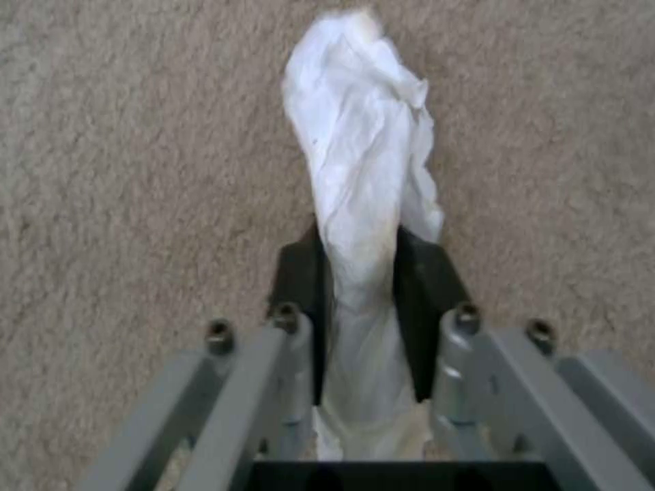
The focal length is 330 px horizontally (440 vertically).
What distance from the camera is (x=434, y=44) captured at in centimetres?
15.9

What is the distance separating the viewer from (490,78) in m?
0.152

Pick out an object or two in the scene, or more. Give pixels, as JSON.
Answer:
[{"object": "crumpled white tissue", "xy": [361, 149]}]
